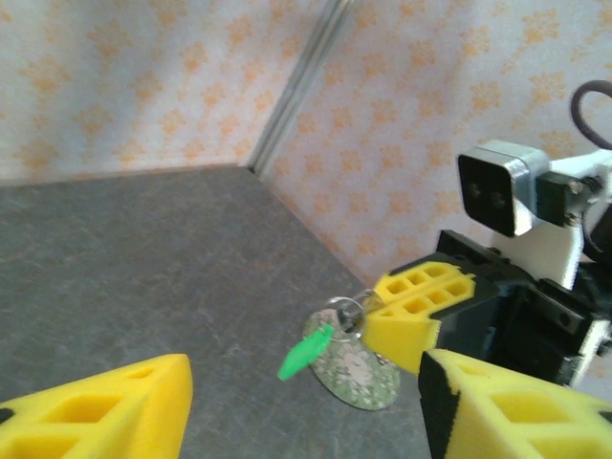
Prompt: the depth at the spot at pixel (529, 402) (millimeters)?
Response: 70 millimeters

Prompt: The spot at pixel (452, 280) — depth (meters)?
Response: 0.20 meters

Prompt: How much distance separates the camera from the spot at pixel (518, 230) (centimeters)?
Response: 19 centimeters

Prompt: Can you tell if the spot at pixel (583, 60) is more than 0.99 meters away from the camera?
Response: no

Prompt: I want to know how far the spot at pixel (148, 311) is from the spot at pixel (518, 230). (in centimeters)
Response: 44 centimeters

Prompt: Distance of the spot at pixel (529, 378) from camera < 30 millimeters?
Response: no

